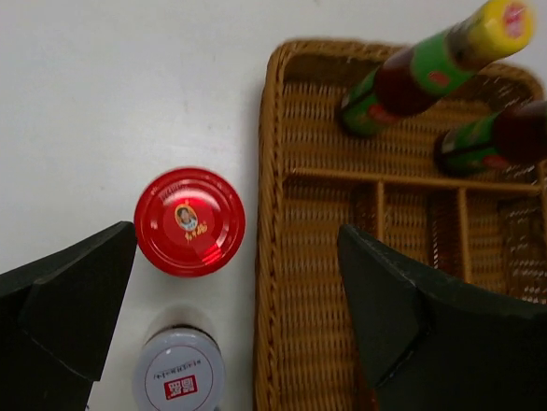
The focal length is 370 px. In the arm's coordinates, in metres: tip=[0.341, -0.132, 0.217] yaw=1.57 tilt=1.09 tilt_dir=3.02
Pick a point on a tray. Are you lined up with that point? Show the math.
Tray: at (269, 244)
Where the gripper would land, going straight down: (213, 240)
Gap right in the image: about 0.054 m
Gap up in the image: about 0.001 m
Image right, in the arm's axes = (cos(yaw), sin(yaw)) = (cos(1.57), sin(1.57)) = (0.001, 1.000)
Image up, in the arm's axes = (-sin(yaw), cos(yaw)) = (-1.000, 0.001)
Move = gap right * image right + gap up * image up = 0.054 * (0.001, 1.000) + 0.001 * (-1.000, 0.001) = (-0.001, 0.054) m
New position = tip + move = (0.341, -0.132) + (-0.001, 0.054) = (0.340, -0.078) m
Distance to move = sqrt((-0.001)^2 + 0.054^2) = 0.054 m
Lined up (within 0.02 m)? 0.054 >= 0.02, so no
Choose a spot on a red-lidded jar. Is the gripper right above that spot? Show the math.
Red-lidded jar: at (188, 221)
Where the gripper would land, going straight down: (213, 240)
Gap right in the image: about -0.015 m
Gap up in the image: about 0.010 m
Image right, in the arm's axes = (cos(yaw), sin(yaw)) = (cos(1.57), sin(1.57)) = (0.001, 1.000)
Image up, in the arm's axes = (-sin(yaw), cos(yaw)) = (-1.000, 0.001)
Move = gap right * image right + gap up * image up = -0.015 * (0.001, 1.000) + 0.010 * (-1.000, 0.001) = (-0.010, -0.015) m
New position = tip + move = (0.341, -0.132) + (-0.010, -0.015) = (0.331, -0.147) m
Distance to move = sqrt((-0.010)^2 + (-0.015)^2) = 0.018 m
Lined up (within 0.02 m)? 0.018 < 0.02, so yes
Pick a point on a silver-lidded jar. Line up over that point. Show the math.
Silver-lidded jar: at (178, 374)
Where the gripper would land, going straight down: (213, 240)
Gap right in the image: about -0.016 m
Gap up in the image: about -0.086 m
Image right, in the arm's axes = (cos(yaw), sin(yaw)) = (cos(1.57), sin(1.57)) = (0.001, 1.000)
Image up, in the arm's axes = (-sin(yaw), cos(yaw)) = (-1.000, 0.001)
Move = gap right * image right + gap up * image up = -0.016 * (0.001, 1.000) + (-0.086) * (-1.000, 0.001) = (0.086, -0.016) m
New position = tip + move = (0.341, -0.132) + (0.086, -0.016) = (0.427, -0.148) m
Distance to move = sqrt(0.086^2 + (-0.016)^2) = 0.087 m
Already lined up (within 0.02 m)? 0.087 >= 0.02, so no
